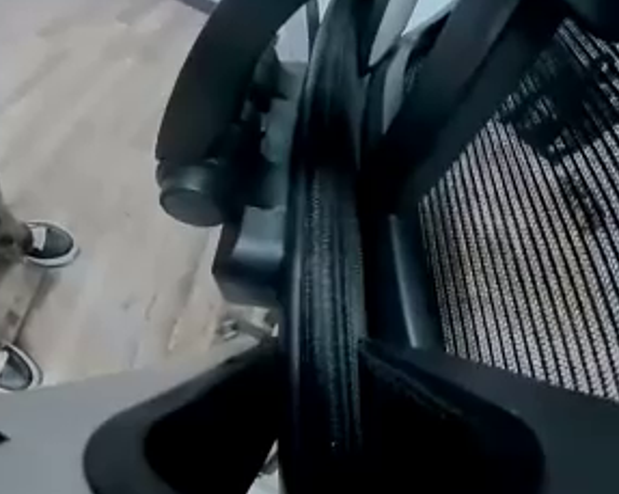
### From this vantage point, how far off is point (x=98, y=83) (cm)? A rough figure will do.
Looks like 100cm.

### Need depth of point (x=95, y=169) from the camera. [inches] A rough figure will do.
About 36in from the camera.

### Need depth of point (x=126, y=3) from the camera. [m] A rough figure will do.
Looks like 1.21m.

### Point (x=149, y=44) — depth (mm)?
Depth: 1190mm.

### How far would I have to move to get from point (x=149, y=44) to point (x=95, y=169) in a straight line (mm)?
Best guess: 714mm.

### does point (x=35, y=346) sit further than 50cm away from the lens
yes

